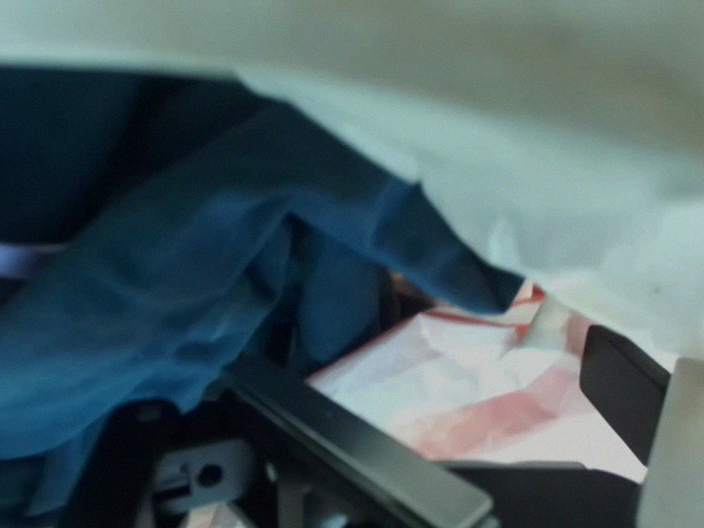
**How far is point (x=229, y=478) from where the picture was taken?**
0.111 metres

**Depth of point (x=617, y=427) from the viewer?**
0.145 metres

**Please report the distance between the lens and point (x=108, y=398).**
0.124 metres

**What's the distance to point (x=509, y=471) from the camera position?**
0.093 metres

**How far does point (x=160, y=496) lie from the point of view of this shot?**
0.079 metres

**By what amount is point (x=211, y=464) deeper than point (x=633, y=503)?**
0.022 metres

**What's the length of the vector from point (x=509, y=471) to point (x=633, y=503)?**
0.019 metres

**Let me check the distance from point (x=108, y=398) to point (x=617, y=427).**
0.130 metres

